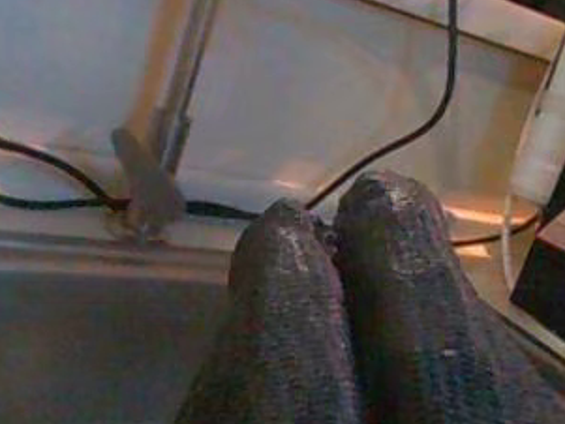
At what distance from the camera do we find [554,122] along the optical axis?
2.019 ft

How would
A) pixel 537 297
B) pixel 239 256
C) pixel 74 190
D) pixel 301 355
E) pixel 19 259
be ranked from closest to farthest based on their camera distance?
pixel 301 355 < pixel 239 256 < pixel 19 259 < pixel 74 190 < pixel 537 297

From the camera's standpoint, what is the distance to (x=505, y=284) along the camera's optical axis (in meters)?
0.66

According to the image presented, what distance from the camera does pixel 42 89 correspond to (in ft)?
1.65

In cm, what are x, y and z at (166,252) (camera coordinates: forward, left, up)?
(52.0, 8.1, -2.8)

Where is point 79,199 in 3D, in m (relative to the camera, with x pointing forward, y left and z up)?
(0.529, 0.143, 0.009)

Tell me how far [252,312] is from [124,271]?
0.43 m

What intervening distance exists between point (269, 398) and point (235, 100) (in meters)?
0.53

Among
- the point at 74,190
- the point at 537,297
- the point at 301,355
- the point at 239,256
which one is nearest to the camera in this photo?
the point at 301,355

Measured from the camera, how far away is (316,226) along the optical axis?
9.2 centimetres

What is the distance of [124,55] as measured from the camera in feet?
1.71

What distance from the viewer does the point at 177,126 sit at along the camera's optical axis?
502mm

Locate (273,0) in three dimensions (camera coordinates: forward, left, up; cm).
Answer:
(56.5, 0.8, 16.0)

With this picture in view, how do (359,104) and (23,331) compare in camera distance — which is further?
(359,104)

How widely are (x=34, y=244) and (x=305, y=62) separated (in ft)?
0.85

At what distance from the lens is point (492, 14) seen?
0.64m

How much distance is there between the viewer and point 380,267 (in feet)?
0.26

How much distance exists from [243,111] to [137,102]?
0.290ft

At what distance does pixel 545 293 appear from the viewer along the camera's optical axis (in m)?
0.61

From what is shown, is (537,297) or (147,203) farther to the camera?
(537,297)

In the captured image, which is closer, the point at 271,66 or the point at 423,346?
the point at 423,346

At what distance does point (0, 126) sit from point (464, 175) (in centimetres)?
44.1

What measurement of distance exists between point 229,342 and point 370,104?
59.5cm
